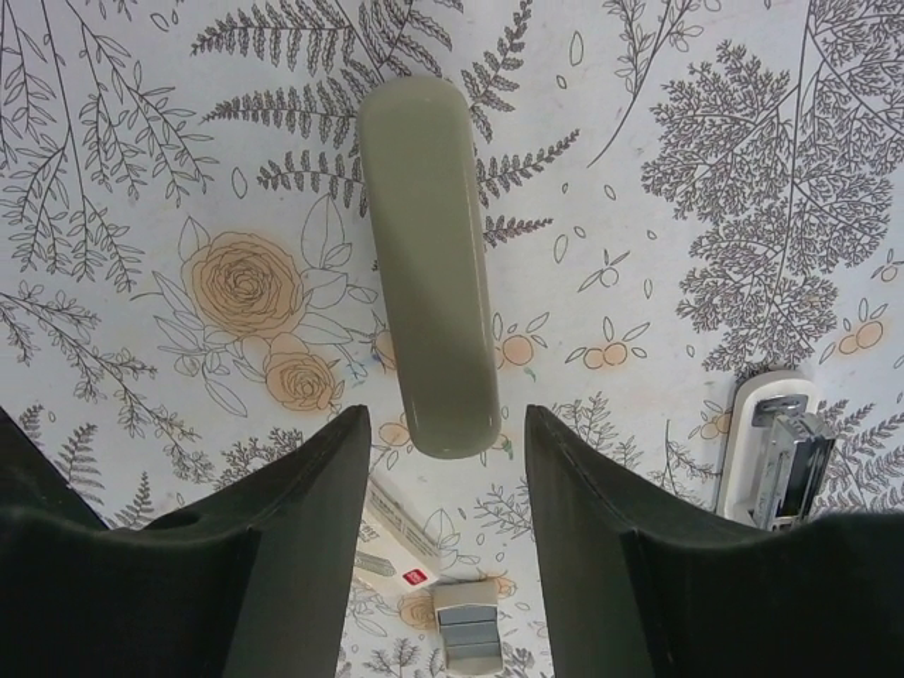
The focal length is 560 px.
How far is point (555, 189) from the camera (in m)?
0.177
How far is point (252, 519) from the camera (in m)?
0.074
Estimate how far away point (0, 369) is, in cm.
20.4
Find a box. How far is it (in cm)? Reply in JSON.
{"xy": [397, 561], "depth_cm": 23.3}
